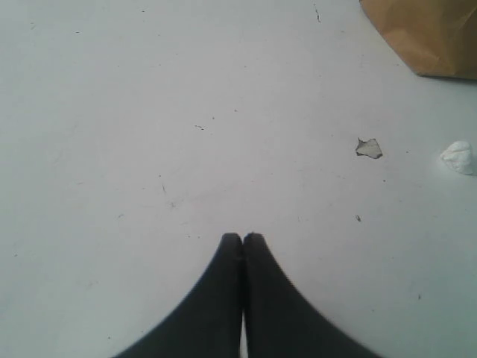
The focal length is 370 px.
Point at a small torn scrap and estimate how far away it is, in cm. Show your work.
Location: (368, 148)
Edges: (356, 148), (380, 149)
Span in pixels = √((380 − 356)² + (149 − 148)²) = 24 px
Actual span ≈ 1.9 cm
Depth = focal length × actual span / span in pixels = 370 × 1.9 / 24 = 29.3 cm
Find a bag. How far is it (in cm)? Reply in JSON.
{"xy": [431, 33], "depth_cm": 34.1}
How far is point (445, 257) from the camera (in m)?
0.23
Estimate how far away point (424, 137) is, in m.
0.30
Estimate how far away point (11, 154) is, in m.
0.29
